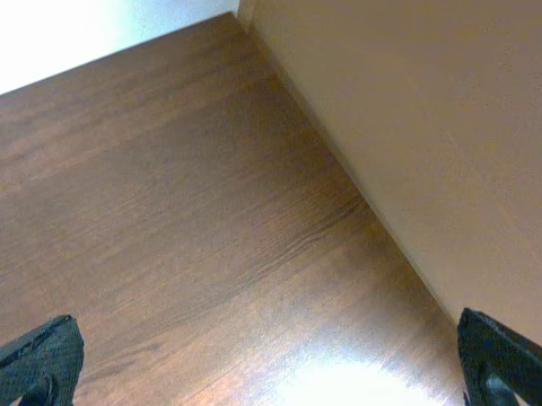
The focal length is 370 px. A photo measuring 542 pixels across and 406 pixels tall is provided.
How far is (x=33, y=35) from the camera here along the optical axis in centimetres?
45.8

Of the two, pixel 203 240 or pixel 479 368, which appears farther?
pixel 203 240

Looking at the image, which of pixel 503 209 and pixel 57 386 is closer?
pixel 57 386

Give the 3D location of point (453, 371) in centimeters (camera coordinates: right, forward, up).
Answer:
(26.6, 54.4, -24.7)

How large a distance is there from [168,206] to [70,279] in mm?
157

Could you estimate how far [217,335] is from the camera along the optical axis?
0.48 metres

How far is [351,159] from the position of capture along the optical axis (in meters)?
0.60

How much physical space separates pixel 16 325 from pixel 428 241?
56.0cm

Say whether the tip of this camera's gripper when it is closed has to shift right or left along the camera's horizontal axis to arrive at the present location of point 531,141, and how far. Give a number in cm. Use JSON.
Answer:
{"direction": "right", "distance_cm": 26.3}

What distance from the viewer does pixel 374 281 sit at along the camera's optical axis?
22.00 inches

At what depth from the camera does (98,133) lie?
1.735ft

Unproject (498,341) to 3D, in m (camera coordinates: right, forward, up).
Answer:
(0.048, 0.079, -0.029)

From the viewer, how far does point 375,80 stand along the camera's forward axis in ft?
1.62

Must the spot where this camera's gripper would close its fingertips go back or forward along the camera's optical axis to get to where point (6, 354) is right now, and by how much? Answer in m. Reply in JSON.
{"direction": "back", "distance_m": 0.027}

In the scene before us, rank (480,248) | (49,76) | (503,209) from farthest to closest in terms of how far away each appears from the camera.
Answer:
1. (49,76)
2. (480,248)
3. (503,209)

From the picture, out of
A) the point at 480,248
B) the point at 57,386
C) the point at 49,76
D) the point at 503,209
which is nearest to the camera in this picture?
the point at 57,386

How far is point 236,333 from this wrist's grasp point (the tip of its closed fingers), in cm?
41.8

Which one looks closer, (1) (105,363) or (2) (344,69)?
(1) (105,363)

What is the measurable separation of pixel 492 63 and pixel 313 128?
0.29 meters

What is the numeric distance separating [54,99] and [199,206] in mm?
270

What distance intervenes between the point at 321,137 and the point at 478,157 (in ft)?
0.83

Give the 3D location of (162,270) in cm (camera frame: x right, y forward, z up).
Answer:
(-14.7, 48.9, -9.1)

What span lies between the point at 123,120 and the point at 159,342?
32.5cm

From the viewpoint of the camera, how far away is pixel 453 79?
406mm

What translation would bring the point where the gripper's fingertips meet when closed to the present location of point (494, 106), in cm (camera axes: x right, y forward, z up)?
(23.4, 29.1, 13.4)

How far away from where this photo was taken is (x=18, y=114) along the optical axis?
50.9 cm

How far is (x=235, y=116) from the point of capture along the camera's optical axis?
1.941 ft
